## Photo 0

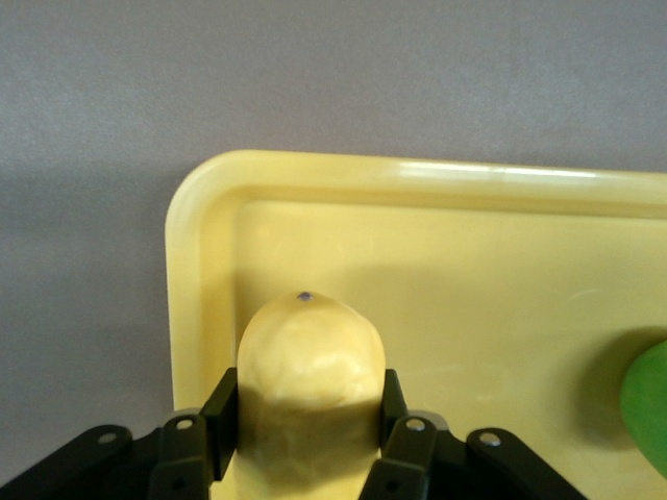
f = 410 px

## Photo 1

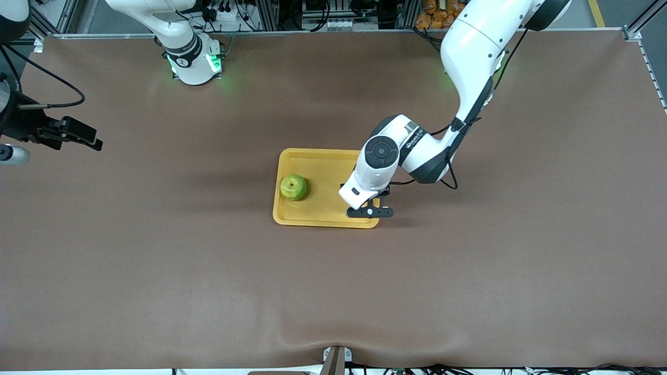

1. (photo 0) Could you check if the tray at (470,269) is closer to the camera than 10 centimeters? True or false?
False
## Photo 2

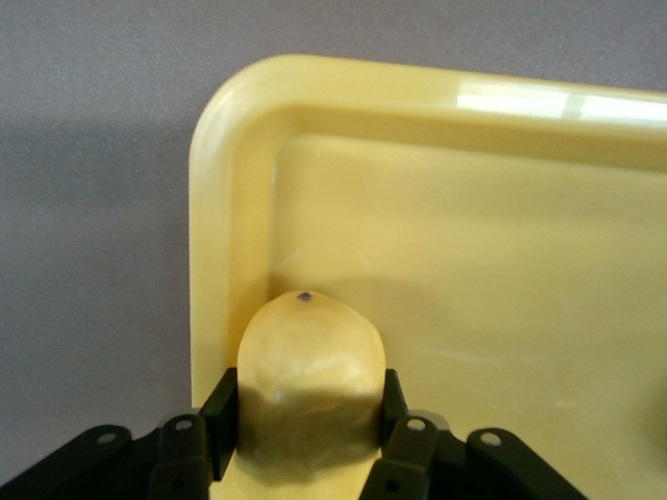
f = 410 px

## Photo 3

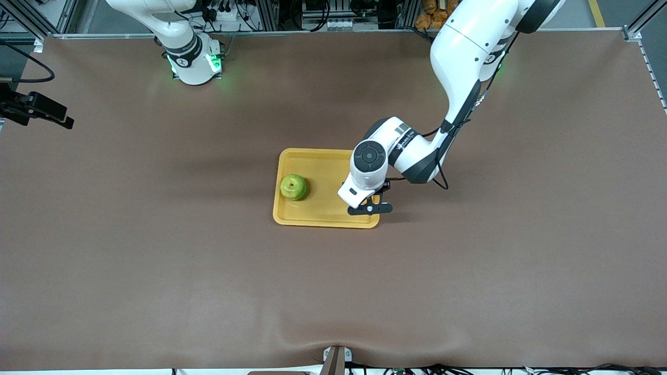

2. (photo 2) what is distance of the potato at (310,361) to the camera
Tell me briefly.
Maybe 12.9 centimeters.
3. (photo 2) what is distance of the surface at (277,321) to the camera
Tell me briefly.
Close to 13.8 centimeters.
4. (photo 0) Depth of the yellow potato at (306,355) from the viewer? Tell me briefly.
Approximately 12.7 centimeters.
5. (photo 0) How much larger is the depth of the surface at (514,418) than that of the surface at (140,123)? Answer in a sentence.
The surface at (514,418) sits 4.3 centimeters further back.
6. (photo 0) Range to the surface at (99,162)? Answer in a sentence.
The camera is 18.7 centimeters from the surface at (99,162).
